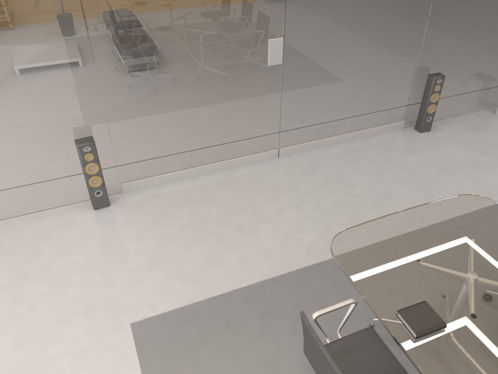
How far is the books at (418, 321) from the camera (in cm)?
218.0
